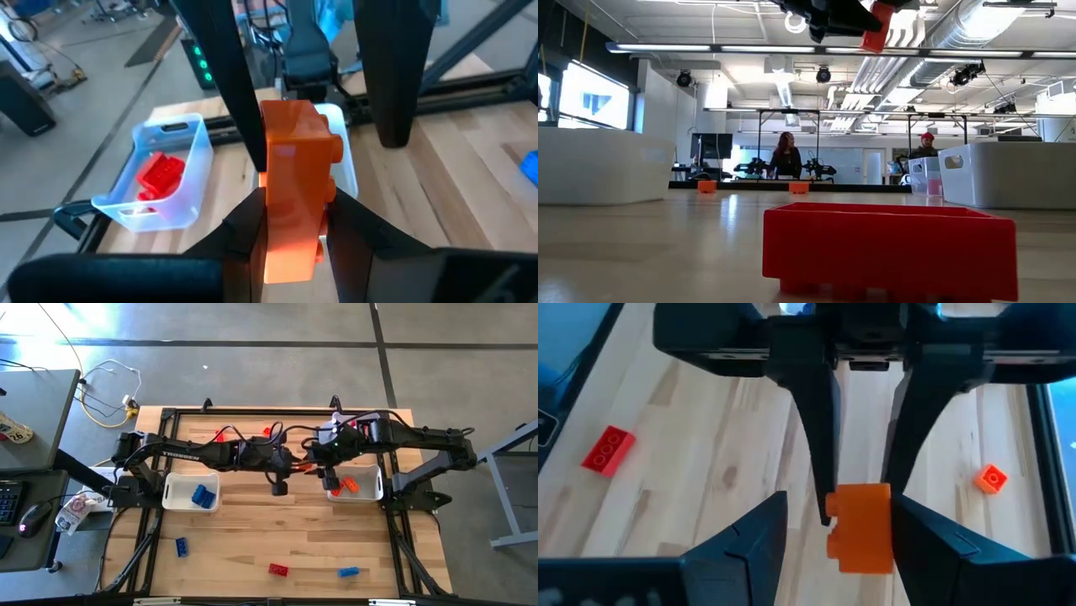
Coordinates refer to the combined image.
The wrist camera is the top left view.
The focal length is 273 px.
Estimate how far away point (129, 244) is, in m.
0.41
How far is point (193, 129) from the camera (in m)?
0.51
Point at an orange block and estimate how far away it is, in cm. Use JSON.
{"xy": [295, 160], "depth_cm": 8.5}
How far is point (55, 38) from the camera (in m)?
4.48
